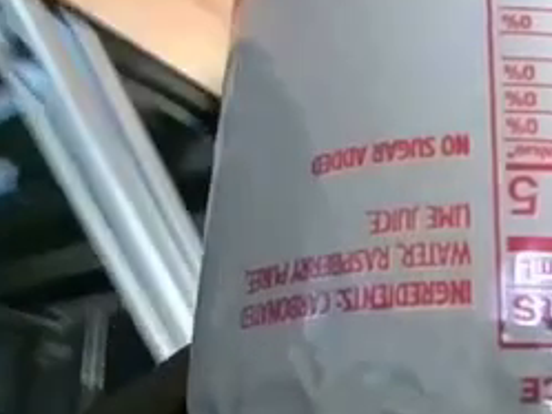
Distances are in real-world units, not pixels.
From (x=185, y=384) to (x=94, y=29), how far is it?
0.154 metres

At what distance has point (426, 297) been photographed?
0.065 metres

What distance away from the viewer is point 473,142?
68 millimetres

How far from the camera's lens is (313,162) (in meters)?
0.075

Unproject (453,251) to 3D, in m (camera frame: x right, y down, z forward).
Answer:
(0.017, 0.004, 0.065)

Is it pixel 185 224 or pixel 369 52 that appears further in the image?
pixel 185 224

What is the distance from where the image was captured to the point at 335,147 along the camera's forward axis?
7.4 centimetres

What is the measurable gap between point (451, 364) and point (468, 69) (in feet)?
0.098

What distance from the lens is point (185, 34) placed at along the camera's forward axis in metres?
0.218

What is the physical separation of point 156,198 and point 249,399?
0.153 metres

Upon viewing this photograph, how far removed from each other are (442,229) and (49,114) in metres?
0.168

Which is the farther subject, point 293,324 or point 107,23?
point 107,23

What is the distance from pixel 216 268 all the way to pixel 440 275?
1.11 inches

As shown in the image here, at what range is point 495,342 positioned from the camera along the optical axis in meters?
0.061

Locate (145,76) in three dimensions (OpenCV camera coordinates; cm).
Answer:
(-3.8, -4.0, 23.2)

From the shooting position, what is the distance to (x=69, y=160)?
0.216 metres

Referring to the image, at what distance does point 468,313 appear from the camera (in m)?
0.063

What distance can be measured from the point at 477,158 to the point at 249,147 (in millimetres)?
28

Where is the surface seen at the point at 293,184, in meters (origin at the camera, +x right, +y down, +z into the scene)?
(0.002, -0.002, 0.076)

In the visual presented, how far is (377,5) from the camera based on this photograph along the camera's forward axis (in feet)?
0.255

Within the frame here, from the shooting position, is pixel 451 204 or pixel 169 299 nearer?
pixel 451 204
